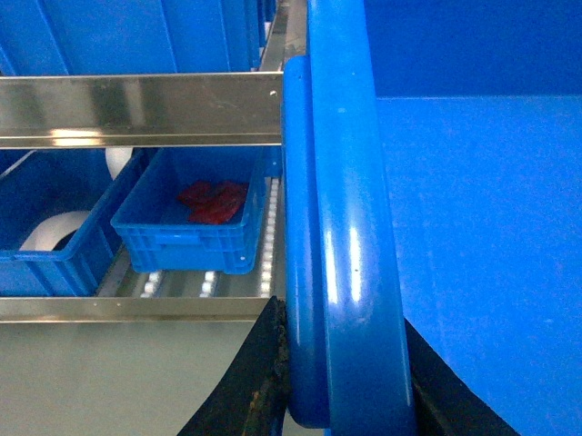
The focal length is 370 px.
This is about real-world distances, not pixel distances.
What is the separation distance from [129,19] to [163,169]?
0.713 metres

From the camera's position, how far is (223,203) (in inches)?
42.49

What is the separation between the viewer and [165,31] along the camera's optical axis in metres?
0.401

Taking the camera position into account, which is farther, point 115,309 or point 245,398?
point 115,309

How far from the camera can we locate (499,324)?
22.2 cm

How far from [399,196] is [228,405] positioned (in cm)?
21.1

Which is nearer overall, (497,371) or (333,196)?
(333,196)

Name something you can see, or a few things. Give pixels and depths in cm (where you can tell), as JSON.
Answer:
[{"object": "smaller blue box", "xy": [187, 222]}, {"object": "white roll", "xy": [46, 238], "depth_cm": 100.6}]

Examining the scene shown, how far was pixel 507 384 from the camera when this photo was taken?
0.204 meters

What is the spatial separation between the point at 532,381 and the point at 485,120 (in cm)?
18.8

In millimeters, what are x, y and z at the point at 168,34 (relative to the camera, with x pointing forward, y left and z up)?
(404, 145, 211)

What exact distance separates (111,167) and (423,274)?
106.4 centimetres

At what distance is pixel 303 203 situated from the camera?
86 mm

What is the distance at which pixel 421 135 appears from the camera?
0.276m

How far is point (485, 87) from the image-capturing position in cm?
28.3

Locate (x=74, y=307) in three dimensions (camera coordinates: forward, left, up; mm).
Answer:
(853, 527, -194)

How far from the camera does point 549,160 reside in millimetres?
268

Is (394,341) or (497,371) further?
(497,371)
